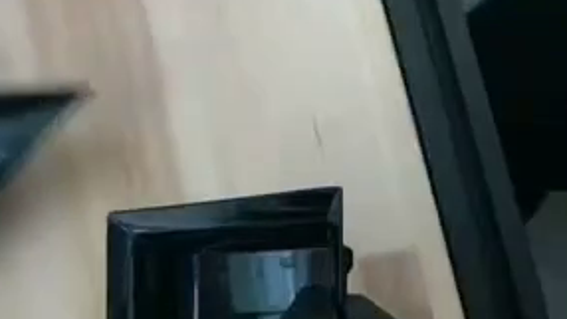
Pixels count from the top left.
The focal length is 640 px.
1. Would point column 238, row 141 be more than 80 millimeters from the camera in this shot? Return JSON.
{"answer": true}
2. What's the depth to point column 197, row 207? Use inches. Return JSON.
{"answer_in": 4.9}
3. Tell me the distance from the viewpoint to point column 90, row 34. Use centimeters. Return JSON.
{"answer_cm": 18.6}
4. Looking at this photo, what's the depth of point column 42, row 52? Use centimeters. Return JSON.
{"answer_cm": 18.6}
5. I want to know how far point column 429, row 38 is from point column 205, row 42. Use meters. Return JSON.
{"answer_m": 0.063}
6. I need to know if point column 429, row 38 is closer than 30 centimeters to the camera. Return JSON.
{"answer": true}
